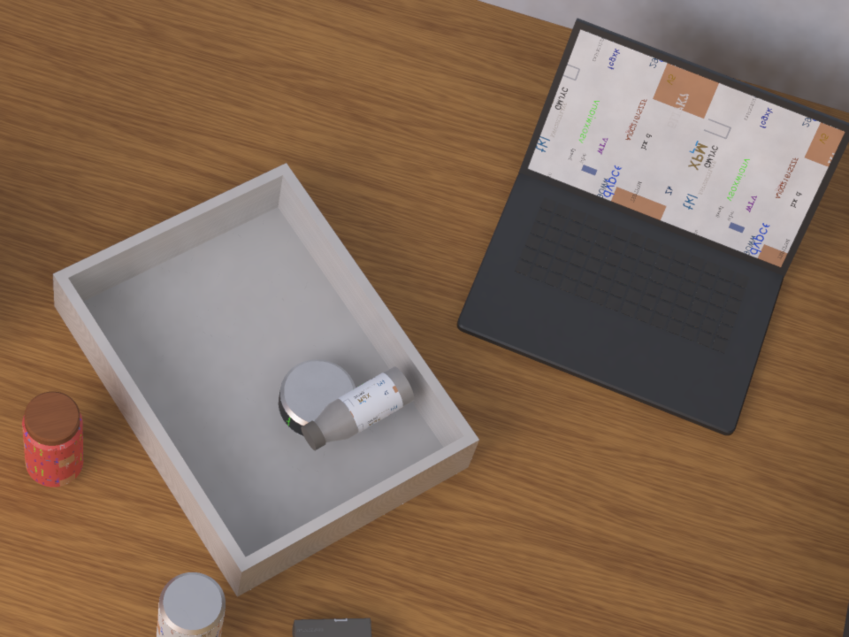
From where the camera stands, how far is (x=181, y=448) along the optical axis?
2.204 metres

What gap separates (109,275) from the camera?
2254 mm

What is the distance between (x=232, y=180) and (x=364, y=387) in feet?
1.131

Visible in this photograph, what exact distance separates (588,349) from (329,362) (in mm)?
307

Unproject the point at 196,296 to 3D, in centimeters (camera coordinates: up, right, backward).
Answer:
(2.5, -26.0, -229.3)

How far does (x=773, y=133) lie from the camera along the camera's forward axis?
2.321 meters

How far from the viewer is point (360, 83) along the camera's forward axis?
2.464m

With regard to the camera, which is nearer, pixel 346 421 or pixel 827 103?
pixel 346 421

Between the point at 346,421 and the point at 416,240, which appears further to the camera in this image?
the point at 416,240

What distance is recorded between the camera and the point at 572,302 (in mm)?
2349

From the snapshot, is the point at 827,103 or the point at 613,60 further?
the point at 827,103

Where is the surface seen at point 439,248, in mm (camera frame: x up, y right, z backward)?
(83, 18, -2372)

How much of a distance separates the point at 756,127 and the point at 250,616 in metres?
0.804

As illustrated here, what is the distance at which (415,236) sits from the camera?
7.789ft

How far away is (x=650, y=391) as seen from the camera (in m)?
2.309

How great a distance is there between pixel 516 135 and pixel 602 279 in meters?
0.223

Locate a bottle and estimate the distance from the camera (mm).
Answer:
(359, 409), 2171 mm

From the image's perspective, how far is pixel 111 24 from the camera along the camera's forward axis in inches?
96.55
